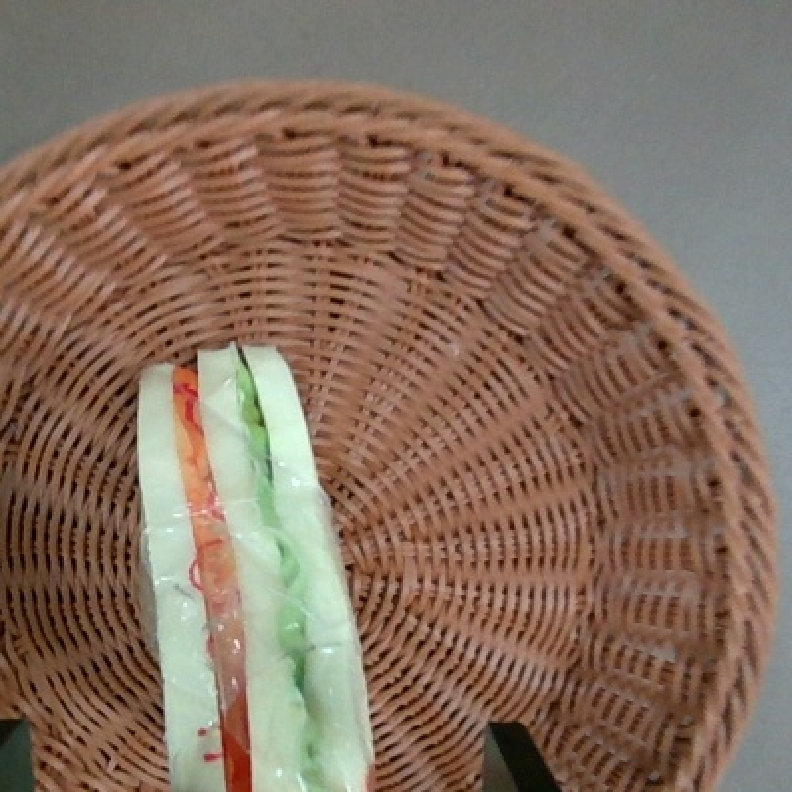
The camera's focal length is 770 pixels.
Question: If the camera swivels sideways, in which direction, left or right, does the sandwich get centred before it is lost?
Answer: left

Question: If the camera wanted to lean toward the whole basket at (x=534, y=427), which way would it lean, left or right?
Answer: right

